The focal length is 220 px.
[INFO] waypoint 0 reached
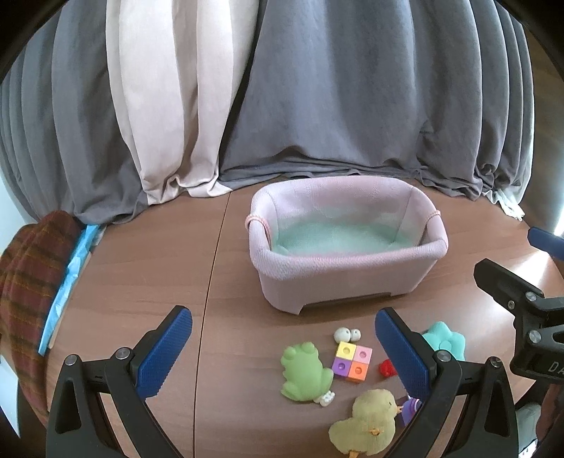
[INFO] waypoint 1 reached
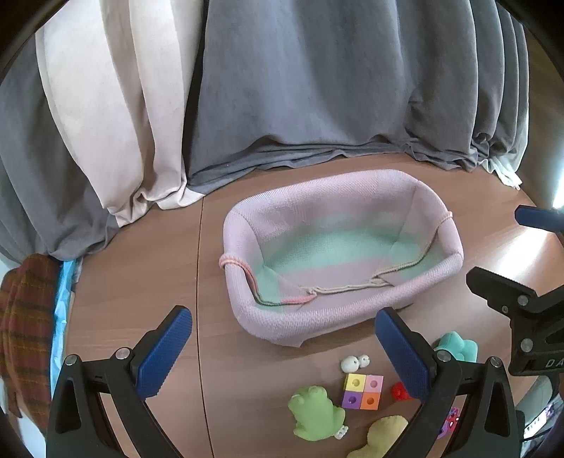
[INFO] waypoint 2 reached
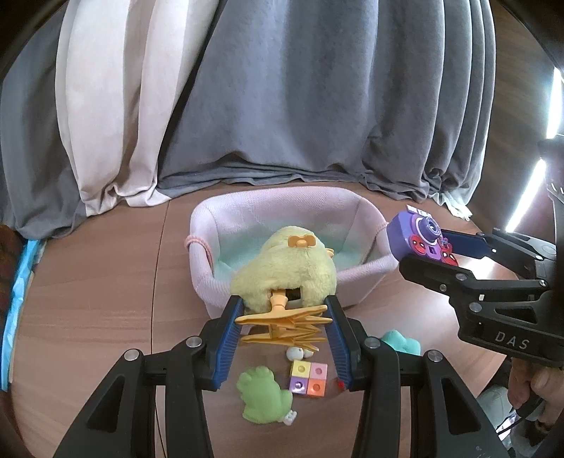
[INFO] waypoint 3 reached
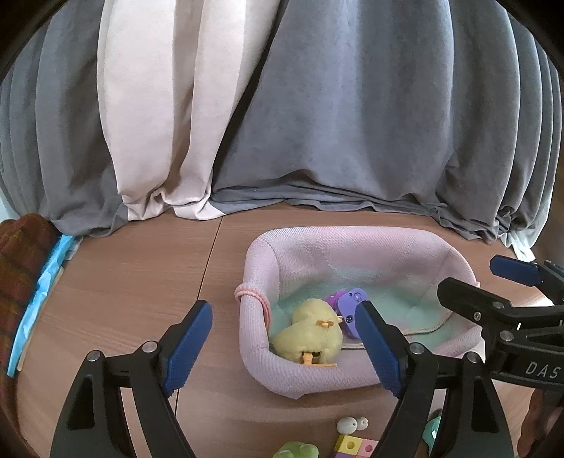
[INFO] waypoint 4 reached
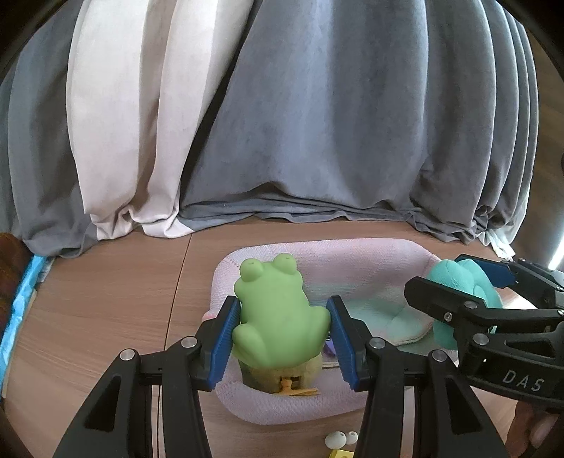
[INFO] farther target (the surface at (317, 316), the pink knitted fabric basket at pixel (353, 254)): The pink knitted fabric basket at pixel (353, 254).
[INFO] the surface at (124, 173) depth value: 27 centimetres.
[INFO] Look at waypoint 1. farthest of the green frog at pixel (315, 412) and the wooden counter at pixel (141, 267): The wooden counter.
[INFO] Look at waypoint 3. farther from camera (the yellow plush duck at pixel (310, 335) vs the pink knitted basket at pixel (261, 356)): The yellow plush duck.
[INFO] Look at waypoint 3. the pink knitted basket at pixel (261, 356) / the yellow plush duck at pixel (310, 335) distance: 6 centimetres.
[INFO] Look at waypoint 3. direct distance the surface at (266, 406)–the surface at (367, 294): 17 centimetres.
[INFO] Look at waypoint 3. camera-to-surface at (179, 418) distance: 16 centimetres.
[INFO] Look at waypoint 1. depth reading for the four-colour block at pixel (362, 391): 18 centimetres.
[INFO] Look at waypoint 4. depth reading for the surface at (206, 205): 41 centimetres.
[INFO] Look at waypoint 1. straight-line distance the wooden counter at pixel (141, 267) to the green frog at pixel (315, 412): 36 centimetres.
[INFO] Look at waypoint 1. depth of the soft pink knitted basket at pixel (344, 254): 28 centimetres.
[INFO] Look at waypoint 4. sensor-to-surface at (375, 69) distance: 28 centimetres.
